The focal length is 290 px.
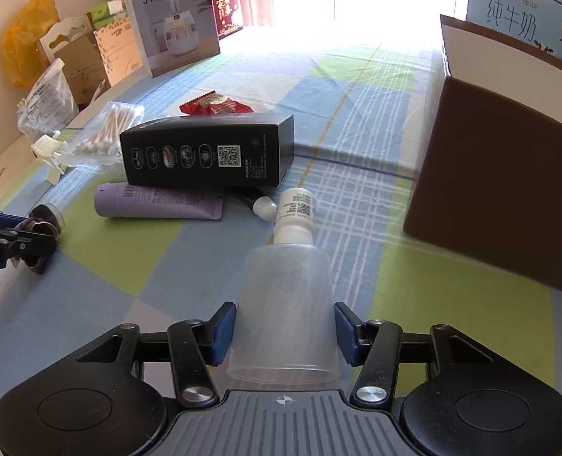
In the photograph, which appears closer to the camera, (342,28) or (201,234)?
(201,234)

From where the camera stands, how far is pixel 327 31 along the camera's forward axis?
545 mm

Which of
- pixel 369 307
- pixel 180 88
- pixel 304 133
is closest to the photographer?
pixel 369 307

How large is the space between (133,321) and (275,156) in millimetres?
146

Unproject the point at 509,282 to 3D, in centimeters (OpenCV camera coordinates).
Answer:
(16.8, 3.9, 16.8)

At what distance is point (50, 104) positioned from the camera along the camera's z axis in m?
0.812

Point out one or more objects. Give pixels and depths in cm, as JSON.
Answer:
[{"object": "white bottle", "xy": [295, 217], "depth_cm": 18.9}, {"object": "tall brown open box", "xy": [503, 185], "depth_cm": 13.2}]

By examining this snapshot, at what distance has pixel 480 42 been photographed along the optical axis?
0.237 meters

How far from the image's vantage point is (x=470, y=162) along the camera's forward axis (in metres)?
0.135

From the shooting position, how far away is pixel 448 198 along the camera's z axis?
0.161m

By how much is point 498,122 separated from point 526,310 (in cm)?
13.7

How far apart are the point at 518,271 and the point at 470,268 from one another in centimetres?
4.4

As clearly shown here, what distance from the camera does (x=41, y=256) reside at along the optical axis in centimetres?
19.4

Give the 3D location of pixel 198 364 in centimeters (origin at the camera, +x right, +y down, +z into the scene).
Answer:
(-2.1, 3.5, 6.8)

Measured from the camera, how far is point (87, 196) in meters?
0.262

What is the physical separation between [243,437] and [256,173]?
175 mm

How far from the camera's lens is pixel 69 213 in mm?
249

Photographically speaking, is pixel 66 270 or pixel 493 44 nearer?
pixel 66 270
